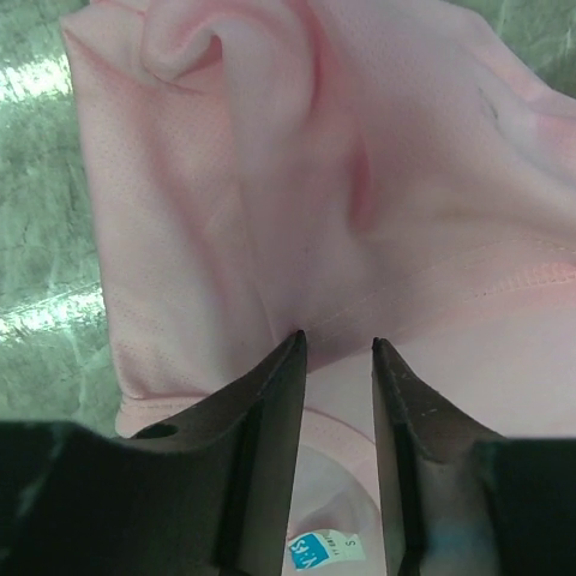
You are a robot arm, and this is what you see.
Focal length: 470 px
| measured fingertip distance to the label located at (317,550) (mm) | 95 |
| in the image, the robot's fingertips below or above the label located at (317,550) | above |
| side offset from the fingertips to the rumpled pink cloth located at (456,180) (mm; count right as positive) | 29 |
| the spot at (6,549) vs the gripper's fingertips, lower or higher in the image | lower |
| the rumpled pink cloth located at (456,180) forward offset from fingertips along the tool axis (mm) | 9 |
